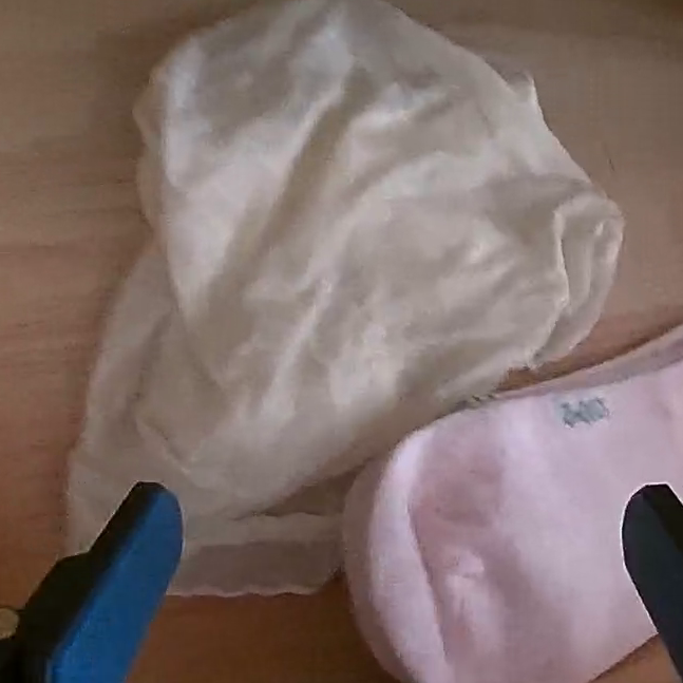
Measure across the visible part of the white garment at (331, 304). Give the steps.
Real size ≈ 12.4 cm
Edge pixels: (134, 268), (570, 348)
Apparent size = √((570 - 134)² + (348 - 268)²) = 443 px
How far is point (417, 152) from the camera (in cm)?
16.9
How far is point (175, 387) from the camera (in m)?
0.16
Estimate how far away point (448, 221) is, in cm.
17.1
